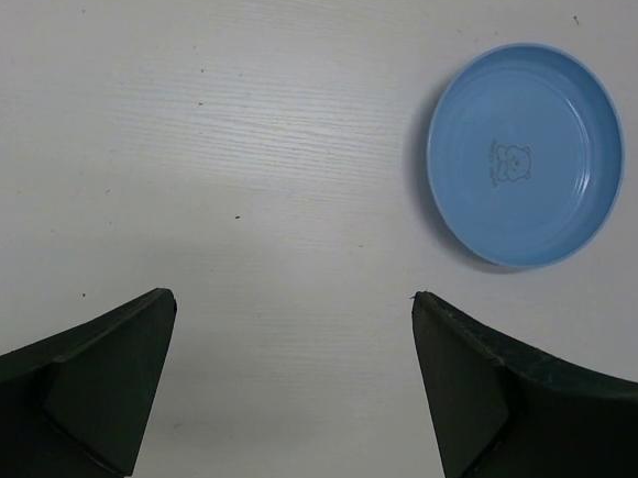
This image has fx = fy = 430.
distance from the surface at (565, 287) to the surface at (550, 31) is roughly 25cm
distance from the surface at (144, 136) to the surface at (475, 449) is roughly 33cm
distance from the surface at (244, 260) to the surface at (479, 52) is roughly 29cm
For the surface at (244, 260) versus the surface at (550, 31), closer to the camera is the surface at (244, 260).
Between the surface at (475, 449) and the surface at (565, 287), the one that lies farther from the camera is the surface at (565, 287).
